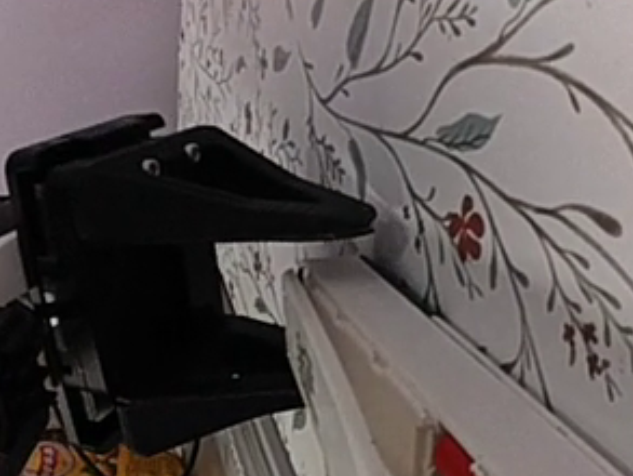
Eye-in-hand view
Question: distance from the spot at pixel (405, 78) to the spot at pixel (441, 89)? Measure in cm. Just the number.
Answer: 2

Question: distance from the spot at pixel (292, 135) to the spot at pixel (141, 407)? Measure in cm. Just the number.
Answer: 13

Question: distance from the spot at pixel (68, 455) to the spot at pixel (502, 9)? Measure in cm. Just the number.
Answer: 88

